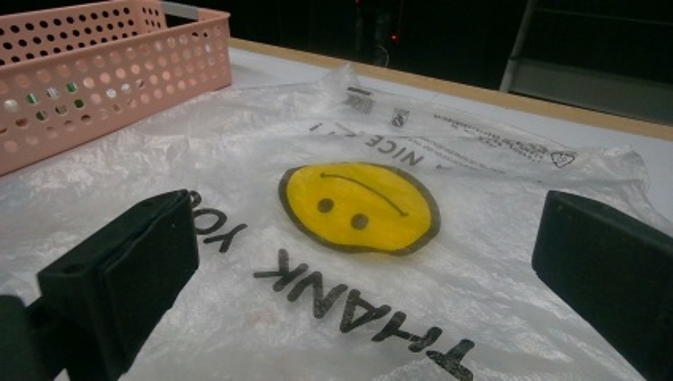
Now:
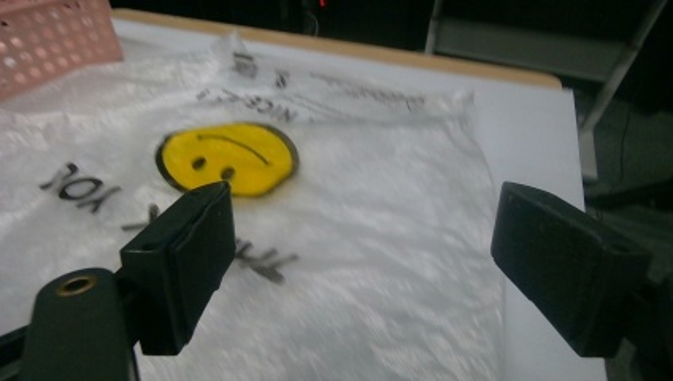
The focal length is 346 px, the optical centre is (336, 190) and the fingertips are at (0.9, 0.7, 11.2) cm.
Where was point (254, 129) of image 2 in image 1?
[382, 171]
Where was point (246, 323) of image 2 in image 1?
out of view
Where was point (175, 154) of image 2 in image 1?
[299, 192]
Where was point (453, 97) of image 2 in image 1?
[605, 154]
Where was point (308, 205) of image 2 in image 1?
[462, 272]
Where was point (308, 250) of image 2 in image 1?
[482, 334]
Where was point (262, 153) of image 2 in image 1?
[395, 200]
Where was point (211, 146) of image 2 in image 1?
[338, 187]
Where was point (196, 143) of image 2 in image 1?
[320, 182]
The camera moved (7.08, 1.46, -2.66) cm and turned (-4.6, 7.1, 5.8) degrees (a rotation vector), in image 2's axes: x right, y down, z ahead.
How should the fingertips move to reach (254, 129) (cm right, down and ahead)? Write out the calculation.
Match in image 1: (382, 171)
Lens distortion: small
With the camera's turn undone = (382, 171) rotated by (4.6, -7.1, -5.8) degrees = (336, 141)
Parallax in x = 336 − 254 = 82 px
Pixels from centre = 336 − 336 = 0 px
Depth = (focal length × move right − pixels from centre × move ahead) / parallax = (346 × 7.08 − 0 × (-2.66)) / 82 = (2449.68 − 0) / 82 = 2449.68 / 82 = 29.9 cm
Right of the camera = (x − centre x) × depth / focal length = (254 − 336) × 29.9 / 346 = -7.1 cm
Down from the camera = (y − centre y) × depth / focal length = (129 − 190) × 29.9 / 346 = -5.3 cm
Offset = (right, down, depth) − fingertips = (-7.1, -5.3, 29.9) − (0.9, 0.7, 11.2) = (-8.0, -6.0, 18.7) cm
Would the fingertips close on that exact spot? no
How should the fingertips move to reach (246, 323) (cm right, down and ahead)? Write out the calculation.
Match in image 1: out of view, so can't triangulate
Depth ≈ 17.6 cm
Right of the camera = (x − centre x) × depth / focal length = (246 − 336) × 17.6 / 346 = -4.6 cm
Down from the camera = (y − centre y) × depth / focal length = (323 − 190) × 17.6 / 346 = 6.8 cm
Offset = (right, down, depth) − fingertips = (-4.6, 6.8, 17.6) − (0.9, 0.7, 11.2) = (-5.5, 6.1, 6.4) cm
Would the fingertips close on that exact spot? no
